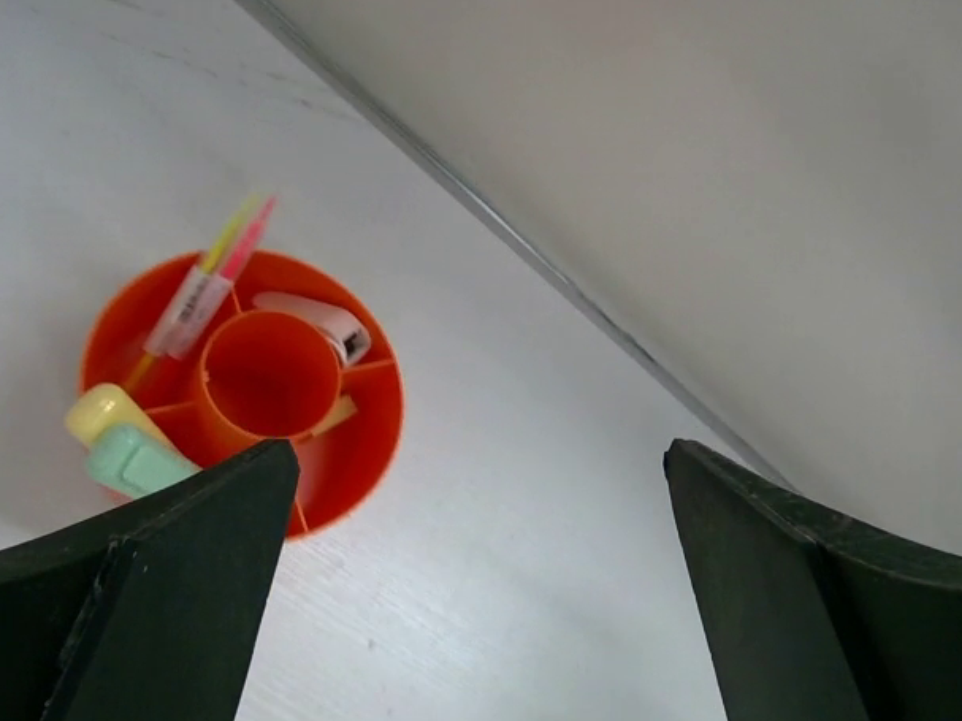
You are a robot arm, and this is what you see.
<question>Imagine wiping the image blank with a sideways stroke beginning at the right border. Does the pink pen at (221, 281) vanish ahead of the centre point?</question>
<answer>No</answer>
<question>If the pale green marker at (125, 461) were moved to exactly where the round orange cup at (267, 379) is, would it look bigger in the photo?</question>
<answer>No</answer>
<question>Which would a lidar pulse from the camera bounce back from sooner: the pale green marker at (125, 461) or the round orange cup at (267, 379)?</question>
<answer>The pale green marker</answer>
